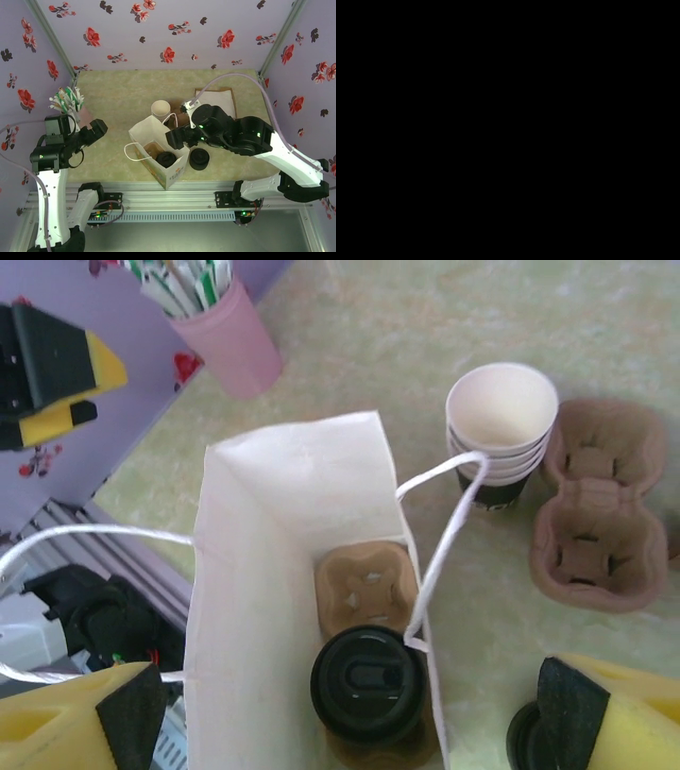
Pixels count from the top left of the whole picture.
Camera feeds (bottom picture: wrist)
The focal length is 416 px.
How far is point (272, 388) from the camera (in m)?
0.643
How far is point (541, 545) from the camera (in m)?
0.380
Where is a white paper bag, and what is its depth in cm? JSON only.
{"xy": [266, 579], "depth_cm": 32.1}
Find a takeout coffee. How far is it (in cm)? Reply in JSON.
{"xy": [368, 686], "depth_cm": 29.8}
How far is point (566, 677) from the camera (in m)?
0.082
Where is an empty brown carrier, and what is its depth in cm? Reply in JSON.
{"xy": [600, 527], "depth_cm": 39.8}
